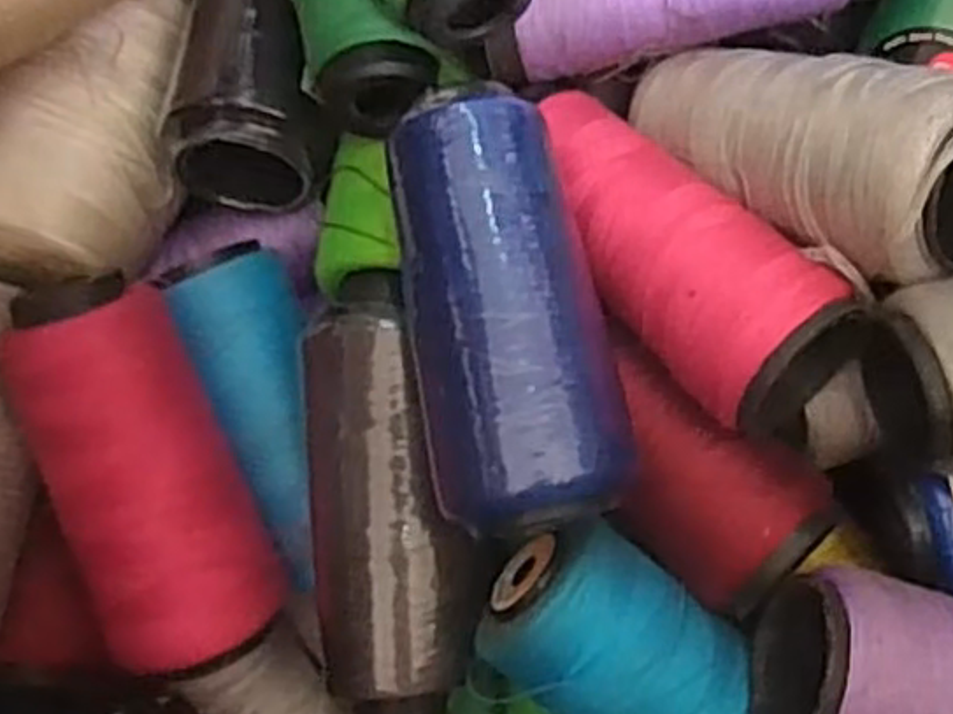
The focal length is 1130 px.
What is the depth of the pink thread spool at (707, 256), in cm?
31.5
